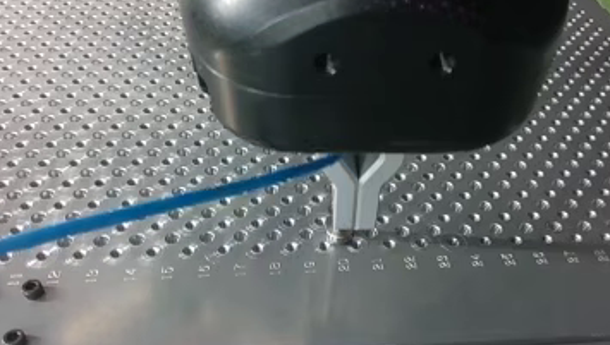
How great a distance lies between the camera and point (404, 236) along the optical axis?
1.052 ft

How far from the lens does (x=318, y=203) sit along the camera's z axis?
13.30 inches

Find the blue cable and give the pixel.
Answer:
(141, 211)

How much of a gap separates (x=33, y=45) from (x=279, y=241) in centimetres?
30.7

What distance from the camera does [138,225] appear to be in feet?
1.040

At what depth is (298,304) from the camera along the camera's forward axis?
0.917ft

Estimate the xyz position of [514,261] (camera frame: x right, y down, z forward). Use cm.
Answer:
(12.5, 5.3, 30.8)

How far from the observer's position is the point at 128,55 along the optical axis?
459mm

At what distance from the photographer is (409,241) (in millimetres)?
317

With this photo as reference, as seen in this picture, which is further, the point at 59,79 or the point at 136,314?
the point at 59,79

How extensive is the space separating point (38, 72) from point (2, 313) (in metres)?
0.235

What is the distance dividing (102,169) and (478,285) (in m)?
0.250

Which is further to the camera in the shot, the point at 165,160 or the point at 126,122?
the point at 126,122

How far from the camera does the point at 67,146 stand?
1.207 ft

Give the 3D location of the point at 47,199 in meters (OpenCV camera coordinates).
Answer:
(-0.160, 0.017, 0.328)

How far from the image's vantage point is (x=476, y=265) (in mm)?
306

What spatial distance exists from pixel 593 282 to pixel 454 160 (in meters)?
0.121

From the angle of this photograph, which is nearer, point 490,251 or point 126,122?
point 490,251
